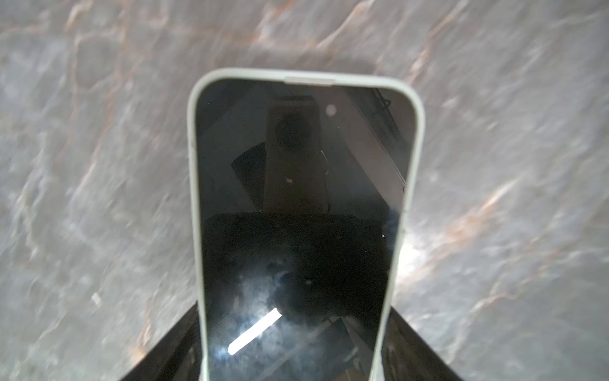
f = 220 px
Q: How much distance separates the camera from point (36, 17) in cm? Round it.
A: 7 cm
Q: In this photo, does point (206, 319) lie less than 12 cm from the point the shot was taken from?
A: yes
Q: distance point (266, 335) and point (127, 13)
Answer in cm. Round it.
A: 12 cm
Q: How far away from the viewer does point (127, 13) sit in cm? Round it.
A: 7 cm
